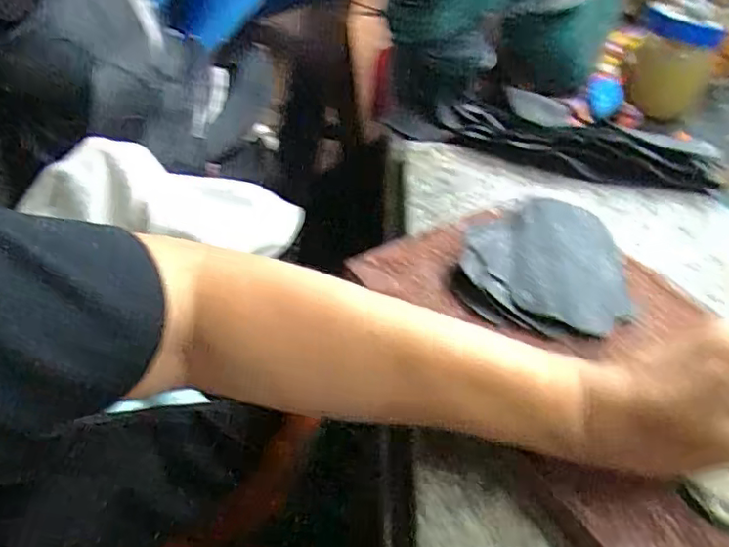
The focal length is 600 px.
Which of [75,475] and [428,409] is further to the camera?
[75,475]

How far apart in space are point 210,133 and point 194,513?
545 mm

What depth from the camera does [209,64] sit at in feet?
3.079

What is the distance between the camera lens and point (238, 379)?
313 millimetres

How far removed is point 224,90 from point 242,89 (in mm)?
30

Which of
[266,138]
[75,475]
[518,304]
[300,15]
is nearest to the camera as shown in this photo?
[518,304]

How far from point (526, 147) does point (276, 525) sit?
1.325 feet

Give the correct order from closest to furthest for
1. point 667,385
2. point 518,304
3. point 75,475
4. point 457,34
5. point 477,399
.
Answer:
point 667,385 < point 477,399 < point 518,304 < point 75,475 < point 457,34

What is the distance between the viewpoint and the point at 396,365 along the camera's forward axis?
0.969ft

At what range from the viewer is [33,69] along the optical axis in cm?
66.8

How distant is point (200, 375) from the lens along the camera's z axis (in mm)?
315

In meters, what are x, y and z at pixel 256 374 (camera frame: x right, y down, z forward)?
(-0.056, 0.053, 0.311)

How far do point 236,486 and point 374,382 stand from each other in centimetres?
28.9

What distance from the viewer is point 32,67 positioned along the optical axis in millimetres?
668

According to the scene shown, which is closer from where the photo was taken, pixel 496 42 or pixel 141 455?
pixel 141 455

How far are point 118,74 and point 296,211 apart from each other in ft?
0.892

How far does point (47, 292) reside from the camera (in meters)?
0.240

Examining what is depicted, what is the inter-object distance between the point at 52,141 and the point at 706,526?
715 mm

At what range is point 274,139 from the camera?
1008 mm

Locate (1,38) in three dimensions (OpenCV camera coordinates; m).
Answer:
(-0.401, -0.259, 0.657)

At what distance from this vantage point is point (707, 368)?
0.828 ft

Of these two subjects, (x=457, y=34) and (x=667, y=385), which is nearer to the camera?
(x=667, y=385)

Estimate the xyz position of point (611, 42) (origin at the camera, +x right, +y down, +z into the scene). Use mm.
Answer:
(275, -258, 665)
